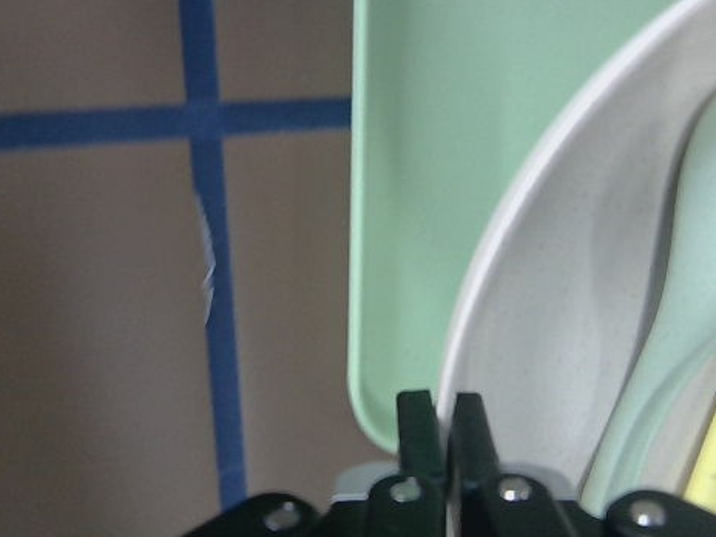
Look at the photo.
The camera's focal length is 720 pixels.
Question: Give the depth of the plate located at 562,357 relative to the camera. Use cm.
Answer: 17

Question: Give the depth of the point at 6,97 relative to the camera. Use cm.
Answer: 20

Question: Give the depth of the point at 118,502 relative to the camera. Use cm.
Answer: 24

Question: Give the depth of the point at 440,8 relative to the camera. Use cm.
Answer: 22

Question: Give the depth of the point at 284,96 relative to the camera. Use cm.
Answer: 22

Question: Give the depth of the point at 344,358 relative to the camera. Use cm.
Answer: 25

